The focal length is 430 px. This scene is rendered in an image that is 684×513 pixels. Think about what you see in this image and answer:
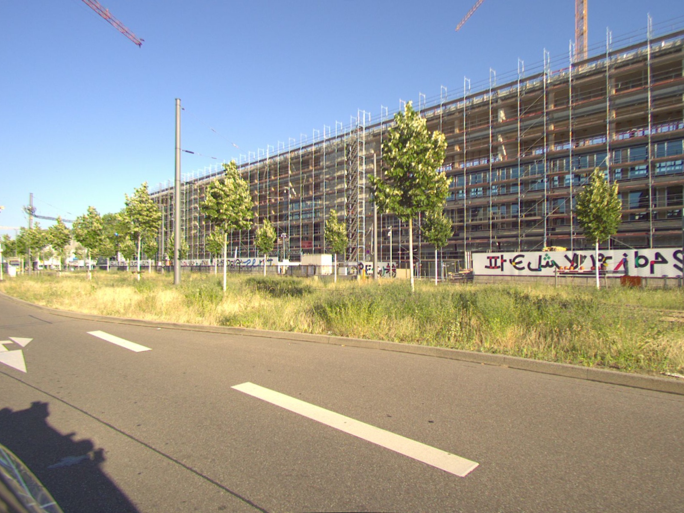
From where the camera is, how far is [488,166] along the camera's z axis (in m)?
45.6

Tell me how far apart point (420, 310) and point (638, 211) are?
36.3 m

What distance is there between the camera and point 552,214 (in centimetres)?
4227

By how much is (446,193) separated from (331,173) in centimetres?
5632

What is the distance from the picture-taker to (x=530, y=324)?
25.6 feet

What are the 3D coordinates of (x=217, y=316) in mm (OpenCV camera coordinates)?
(-2894, 1354, 10008)

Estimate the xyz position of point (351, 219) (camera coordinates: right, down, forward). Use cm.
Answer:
(143, -505, 6036)

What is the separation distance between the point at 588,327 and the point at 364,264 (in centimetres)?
4793

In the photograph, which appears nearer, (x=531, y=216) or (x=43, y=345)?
(x=43, y=345)

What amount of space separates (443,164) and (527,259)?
97.9 ft

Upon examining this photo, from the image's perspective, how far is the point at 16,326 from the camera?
1045cm

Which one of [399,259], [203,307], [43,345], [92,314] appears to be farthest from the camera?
[399,259]

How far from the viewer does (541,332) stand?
24.8 ft

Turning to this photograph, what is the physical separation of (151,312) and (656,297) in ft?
60.2

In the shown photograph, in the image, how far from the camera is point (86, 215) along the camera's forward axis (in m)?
32.5

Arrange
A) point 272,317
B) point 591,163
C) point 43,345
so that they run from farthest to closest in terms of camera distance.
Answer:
point 591,163 > point 272,317 > point 43,345

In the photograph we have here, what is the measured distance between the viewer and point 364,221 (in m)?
60.6

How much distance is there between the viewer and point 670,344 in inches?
230

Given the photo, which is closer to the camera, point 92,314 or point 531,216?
point 92,314

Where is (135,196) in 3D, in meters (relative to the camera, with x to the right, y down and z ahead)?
(-11.96, -3.40, 25.04)

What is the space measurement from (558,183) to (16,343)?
44226 millimetres

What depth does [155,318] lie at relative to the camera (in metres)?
10.3

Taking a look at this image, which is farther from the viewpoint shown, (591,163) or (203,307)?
(591,163)
